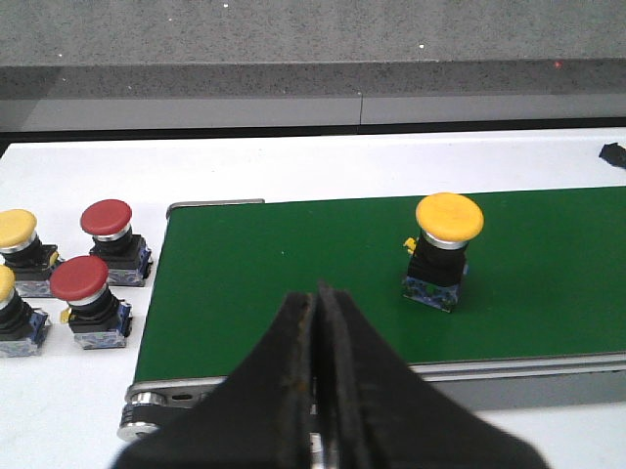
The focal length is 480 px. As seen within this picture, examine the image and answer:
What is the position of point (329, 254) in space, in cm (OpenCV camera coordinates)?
(1.1, 3.1, 35.5)

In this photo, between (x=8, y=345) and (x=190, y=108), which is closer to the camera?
(x=8, y=345)

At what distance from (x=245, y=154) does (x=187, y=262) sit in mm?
225

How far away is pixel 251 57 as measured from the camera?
1.688ft

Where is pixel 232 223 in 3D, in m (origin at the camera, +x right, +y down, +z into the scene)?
(-0.065, 0.008, 0.379)

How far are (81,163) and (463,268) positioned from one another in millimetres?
434

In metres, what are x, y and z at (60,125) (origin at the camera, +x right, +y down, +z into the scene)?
(-0.297, -0.102, 0.566)

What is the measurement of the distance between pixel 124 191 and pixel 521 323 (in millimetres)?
398

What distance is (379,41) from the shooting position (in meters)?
0.540

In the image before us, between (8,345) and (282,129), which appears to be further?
(282,129)

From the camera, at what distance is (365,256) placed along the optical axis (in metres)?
0.353

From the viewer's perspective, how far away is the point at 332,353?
89 mm

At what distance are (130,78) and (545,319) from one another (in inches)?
17.92

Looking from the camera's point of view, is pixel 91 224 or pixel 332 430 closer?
pixel 332 430

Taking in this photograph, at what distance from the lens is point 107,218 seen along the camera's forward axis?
1.234 feet

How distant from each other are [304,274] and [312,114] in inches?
10.77

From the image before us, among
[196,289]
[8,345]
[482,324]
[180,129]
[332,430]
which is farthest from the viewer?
[180,129]

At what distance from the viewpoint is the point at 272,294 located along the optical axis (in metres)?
0.330

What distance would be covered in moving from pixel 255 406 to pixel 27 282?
40.6 centimetres

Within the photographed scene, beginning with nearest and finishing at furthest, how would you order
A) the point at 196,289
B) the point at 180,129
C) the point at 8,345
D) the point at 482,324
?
the point at 482,324
the point at 196,289
the point at 8,345
the point at 180,129

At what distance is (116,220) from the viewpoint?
1.229 ft

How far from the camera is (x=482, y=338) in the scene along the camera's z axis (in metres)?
0.303

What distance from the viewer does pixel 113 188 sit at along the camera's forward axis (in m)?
0.511
